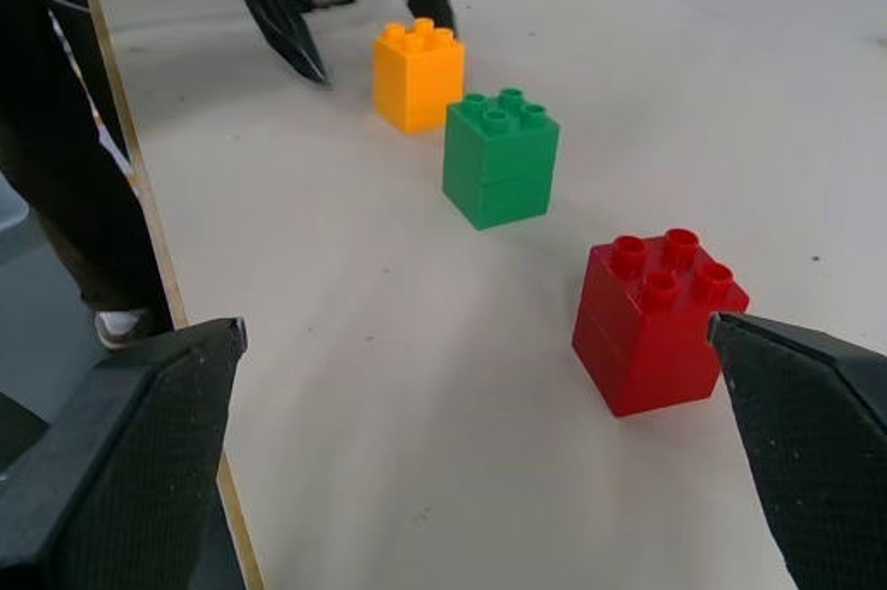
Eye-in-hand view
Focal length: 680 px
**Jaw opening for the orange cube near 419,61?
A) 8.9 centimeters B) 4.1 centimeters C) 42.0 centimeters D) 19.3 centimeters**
B

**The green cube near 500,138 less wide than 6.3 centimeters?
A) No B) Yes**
B

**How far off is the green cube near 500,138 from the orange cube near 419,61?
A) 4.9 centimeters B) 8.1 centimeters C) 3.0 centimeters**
B

